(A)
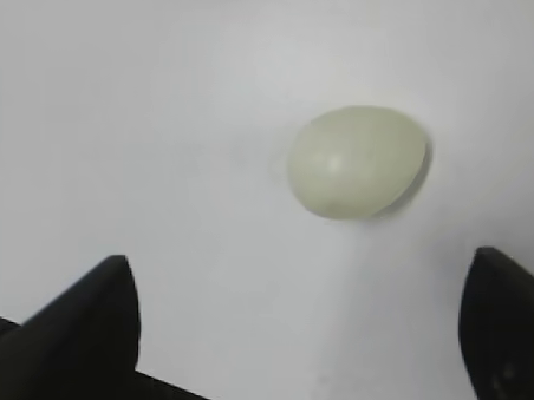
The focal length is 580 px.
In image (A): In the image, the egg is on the right.
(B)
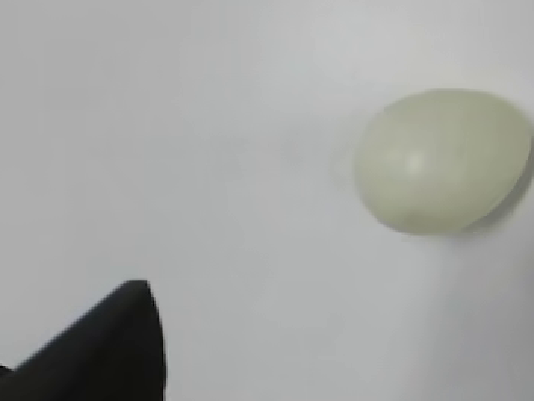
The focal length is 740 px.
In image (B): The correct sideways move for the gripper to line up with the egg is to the right.
